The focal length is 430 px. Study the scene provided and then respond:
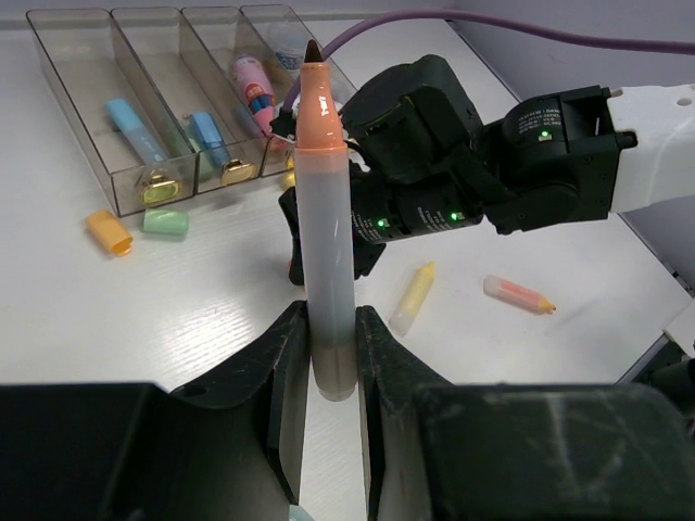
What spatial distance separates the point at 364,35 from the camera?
721mm

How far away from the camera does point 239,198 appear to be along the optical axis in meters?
0.464

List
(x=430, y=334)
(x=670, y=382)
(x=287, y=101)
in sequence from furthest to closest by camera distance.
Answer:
(x=670, y=382)
(x=430, y=334)
(x=287, y=101)

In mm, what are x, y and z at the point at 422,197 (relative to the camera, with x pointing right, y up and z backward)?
(50, 49, -297)

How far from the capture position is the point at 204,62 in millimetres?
512

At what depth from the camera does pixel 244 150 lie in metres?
0.425

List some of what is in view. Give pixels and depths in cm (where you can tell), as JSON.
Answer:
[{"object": "clear-bodied marker", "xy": [327, 206]}, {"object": "orange cap", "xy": [110, 232], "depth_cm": 37.7}, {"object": "green cap", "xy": [166, 221], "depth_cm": 40.2}]

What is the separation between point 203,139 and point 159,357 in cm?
24.6

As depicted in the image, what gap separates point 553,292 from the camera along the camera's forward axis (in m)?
0.563

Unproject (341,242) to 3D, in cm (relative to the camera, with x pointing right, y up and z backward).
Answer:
(-0.3, 0.7, -11.5)

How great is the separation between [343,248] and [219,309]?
306 mm

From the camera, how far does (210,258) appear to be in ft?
1.367

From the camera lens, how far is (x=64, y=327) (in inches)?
13.45

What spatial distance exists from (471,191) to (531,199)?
3.9 centimetres

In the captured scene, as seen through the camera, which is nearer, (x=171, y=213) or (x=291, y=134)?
(x=291, y=134)

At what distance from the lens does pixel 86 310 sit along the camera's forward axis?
0.353 m

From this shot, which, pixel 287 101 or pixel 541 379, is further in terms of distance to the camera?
pixel 541 379

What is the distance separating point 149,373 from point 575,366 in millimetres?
469
